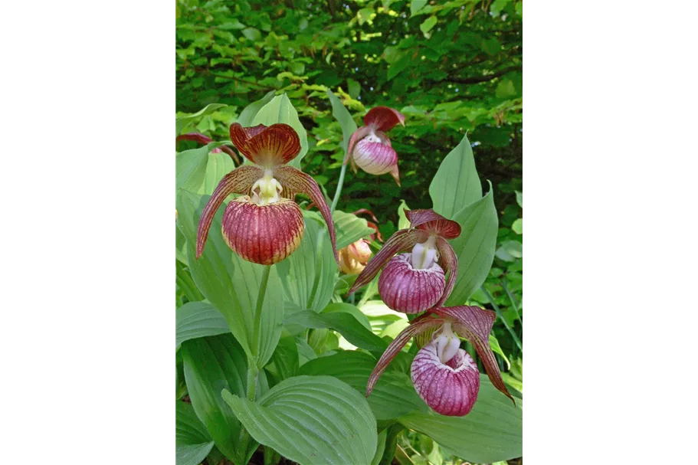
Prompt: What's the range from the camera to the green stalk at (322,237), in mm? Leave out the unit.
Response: 587

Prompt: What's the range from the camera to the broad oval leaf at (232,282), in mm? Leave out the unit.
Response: 465

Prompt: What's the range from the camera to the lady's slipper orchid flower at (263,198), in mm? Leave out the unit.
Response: 441

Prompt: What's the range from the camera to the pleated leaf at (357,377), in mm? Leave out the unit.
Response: 499

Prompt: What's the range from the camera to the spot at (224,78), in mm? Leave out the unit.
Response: 624

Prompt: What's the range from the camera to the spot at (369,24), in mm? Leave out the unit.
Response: 641

